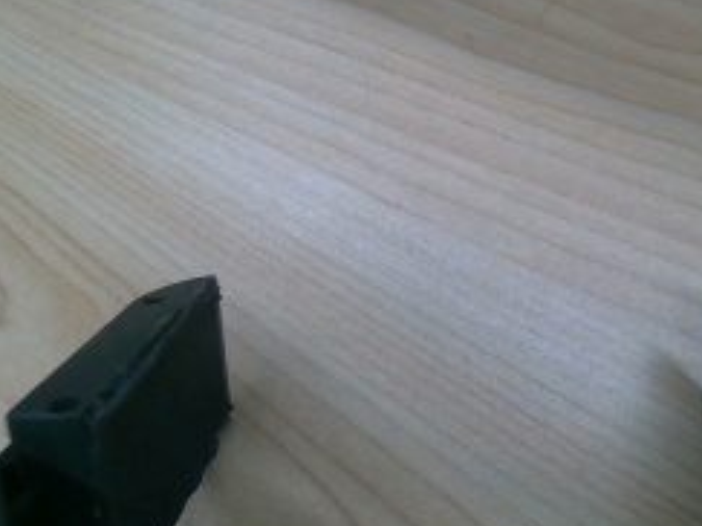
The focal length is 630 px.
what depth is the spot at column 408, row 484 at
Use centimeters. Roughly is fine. ~10 centimeters.
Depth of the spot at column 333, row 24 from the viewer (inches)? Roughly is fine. ~6 inches.
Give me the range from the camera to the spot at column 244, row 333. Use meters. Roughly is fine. ~0.11 meters.
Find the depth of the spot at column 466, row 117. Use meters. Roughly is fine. ~0.13 meters.
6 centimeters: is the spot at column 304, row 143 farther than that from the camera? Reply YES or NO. YES.
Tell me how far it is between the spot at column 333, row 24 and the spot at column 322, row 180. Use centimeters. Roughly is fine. ~4 centimeters.
